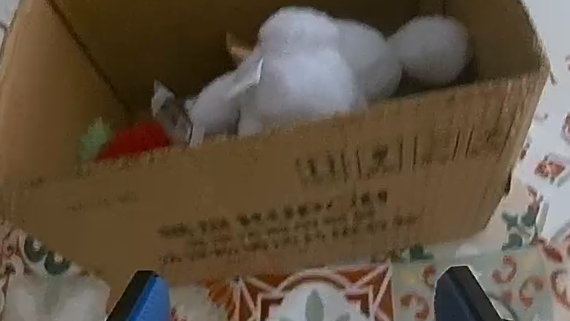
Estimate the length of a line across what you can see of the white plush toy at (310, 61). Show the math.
Actual size ≈ 14.0 cm
Endpoints: (205, 86), (461, 26)
Size in pixels = √((461 - 205)² + (86 - 26)²) = 263 px
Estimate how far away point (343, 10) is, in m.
0.305
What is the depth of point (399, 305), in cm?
27.0
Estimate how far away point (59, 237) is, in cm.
21.2
